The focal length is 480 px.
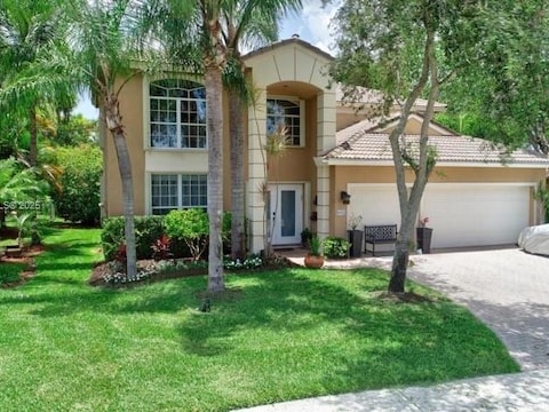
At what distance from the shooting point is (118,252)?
14.8 meters

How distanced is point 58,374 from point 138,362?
3.63 feet

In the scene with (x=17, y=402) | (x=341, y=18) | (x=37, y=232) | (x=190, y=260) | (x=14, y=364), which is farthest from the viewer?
(x=37, y=232)

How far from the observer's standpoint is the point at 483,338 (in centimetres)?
850

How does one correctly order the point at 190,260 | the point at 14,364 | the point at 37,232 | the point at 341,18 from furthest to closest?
the point at 37,232 > the point at 190,260 > the point at 341,18 > the point at 14,364

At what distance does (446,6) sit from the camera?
8.88 meters

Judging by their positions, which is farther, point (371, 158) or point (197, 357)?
point (371, 158)

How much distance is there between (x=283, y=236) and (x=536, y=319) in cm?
1023

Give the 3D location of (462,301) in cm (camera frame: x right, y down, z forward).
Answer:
(436, 222, 1125)

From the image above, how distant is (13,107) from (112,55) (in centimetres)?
296

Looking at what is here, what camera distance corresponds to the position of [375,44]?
1086 cm

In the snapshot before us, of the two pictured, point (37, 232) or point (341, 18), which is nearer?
point (341, 18)

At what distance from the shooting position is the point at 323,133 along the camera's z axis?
17308 millimetres

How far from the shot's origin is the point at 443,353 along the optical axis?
7.74m

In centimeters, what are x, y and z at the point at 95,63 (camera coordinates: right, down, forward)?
(-443, -352, 1180)

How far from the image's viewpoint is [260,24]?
529 inches

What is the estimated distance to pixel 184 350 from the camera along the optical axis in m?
7.76

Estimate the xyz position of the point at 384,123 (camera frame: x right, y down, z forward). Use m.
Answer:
(2.93, -2.20, 12.83)

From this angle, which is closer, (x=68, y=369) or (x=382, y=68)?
(x=68, y=369)

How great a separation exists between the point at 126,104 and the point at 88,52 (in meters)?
5.19

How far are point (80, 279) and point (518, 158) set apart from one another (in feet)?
55.4

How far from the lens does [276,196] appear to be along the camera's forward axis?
730 inches

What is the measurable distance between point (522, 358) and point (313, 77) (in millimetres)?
11770
